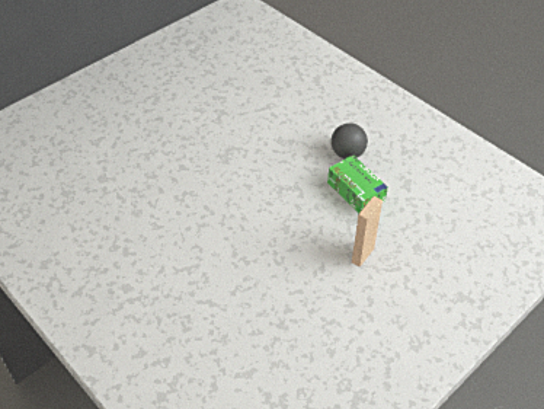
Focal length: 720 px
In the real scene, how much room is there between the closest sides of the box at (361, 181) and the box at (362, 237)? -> About 54 mm.
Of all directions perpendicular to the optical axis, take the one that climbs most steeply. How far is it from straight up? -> About 50 degrees.
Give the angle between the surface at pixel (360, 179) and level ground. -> About 0 degrees.
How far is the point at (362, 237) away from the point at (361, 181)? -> About 136 mm.
